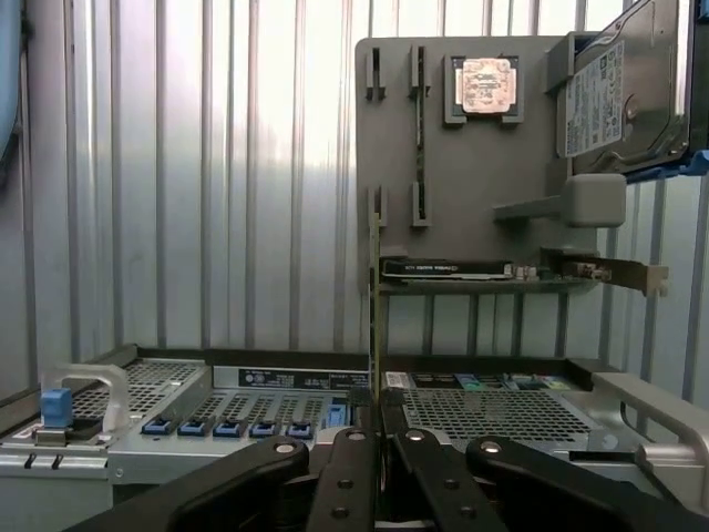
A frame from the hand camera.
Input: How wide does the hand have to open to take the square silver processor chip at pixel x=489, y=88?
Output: 4.4 centimetres
